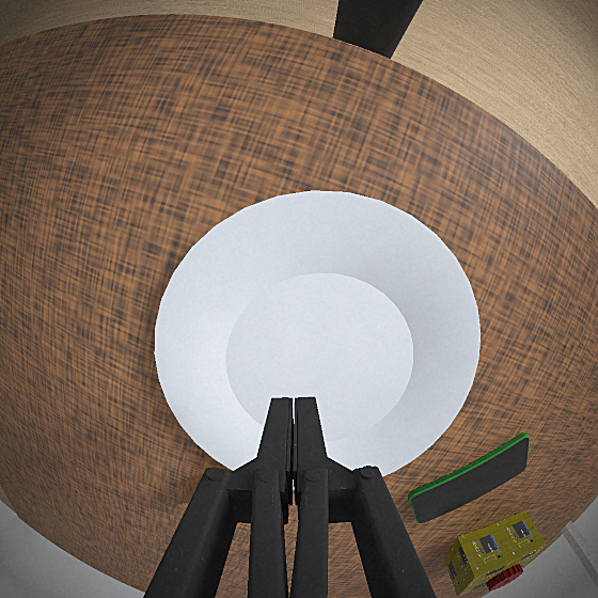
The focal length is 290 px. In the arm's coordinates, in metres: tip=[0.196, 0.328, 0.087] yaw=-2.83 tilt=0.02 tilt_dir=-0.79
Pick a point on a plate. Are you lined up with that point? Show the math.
Plate: pixel (319, 329)
Spot straight below the gripper: (297, 349)
Offset right in the image ≈ 0.016 m
Offset up in the image ≈ 0.013 m
Image right, in the arm's axes = (cos(yaw), sin(yaw)) = (cos(-2.83), sin(-2.83)) = (-0.952, -0.307)
Image up, in the arm's axes = (-sin(yaw), cos(yaw)) = (0.307, -0.952)
Move = offset right × image right + offset up × image up = 0.016 × (-0.952, -0.307) + 0.013 × (0.307, -0.952) = (-0.011, -0.017) m
New position = tip + move = (0.196, 0.328) + (-0.011, -0.017) = (0.185, 0.311) m
Distance to move = √((-0.011)² + (-0.017)²) = 0.02025 m
Lined up (within 0.02 m)? 0.02025 ≥ 0.02, so no
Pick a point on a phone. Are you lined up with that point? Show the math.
Phone: pixel (470, 481)
Spot straight below the gripper: (297, 349)
Offset right in the image ≈ 0.168 m
Offset up in the image ≈ -0.159 m
Image right, in the arm's axes = (cos(yaw), sin(yaw)) = (cos(-2.83), sin(-2.83)) = (-0.952, -0.307)
Image up, in the arm's axes = (-sin(yaw), cos(yaw)) = (0.307, -0.952)
Move = offset right × image right + offset up × image up = 0.168 × (-0.952, -0.307) + (-0.159) × (0.307, -0.952) = (-0.209, 0.100) m
New position = tip + move = (0.196, 0.328) + (-0.209, 0.100) = (-0.013, 0.428) m
Distance to move = √((-0.209)² + 0.100²) = 0.232 m
Lined up (within 0.02 m)? 0.232 ≥ 0.02, so no
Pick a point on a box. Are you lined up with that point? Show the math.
Box: pixel (491, 550)
Spot straight below the gripper: (297, 349)
Offset right in the image ≈ 0.240 m
Offset up in the image ≈ -0.298 m
Image right, in the arm's axes = (cos(yaw), sin(yaw)) = (cos(-2.83), sin(-2.83)) = (-0.952, -0.307)
Image up, in the arm's axes = (-sin(yaw), cos(yaw)) = (0.307, -0.952)
Move = offset right × image right + offset up × image up = 0.240 × (-0.952, -0.307) + (-0.298) × (0.307, -0.952) = (-0.320, 0.210) m
New position = tip + move = (0.196, 0.328) + (-0.320, 0.210) = (-0.124, 0.538) m
Distance to move = √((-0.320)² + 0.210²) = 0.383 m
Lined up (within 0.02 m)? 0.383 ≥ 0.02, so no
